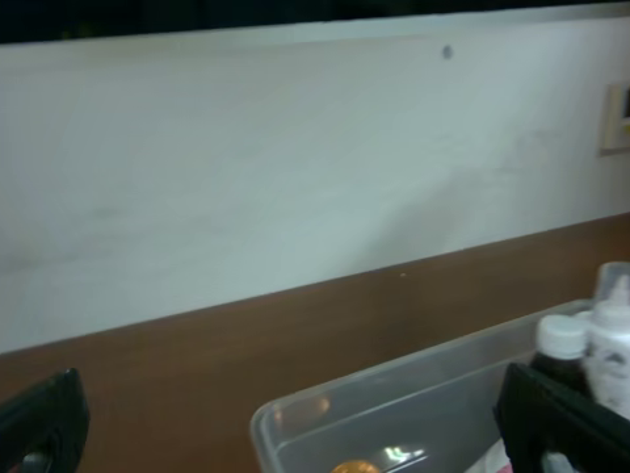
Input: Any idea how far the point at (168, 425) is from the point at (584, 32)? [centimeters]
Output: The vector from the point at (168, 425) to the point at (584, 32) has a length of 86.8 centimeters.
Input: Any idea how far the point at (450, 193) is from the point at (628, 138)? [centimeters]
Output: The vector from the point at (450, 193) to the point at (628, 138) has a length of 38.4 centimeters.
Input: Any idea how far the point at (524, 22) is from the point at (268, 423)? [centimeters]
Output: The vector from the point at (524, 22) to the point at (268, 423) has a length of 72.8 centimeters.
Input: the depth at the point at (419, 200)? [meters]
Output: From where the picture was taken, the point at (419, 200) is about 0.716 meters away.
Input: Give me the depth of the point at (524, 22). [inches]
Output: The point at (524, 22) is at a depth of 27.4 inches.
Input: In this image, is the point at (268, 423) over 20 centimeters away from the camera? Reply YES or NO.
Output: YES
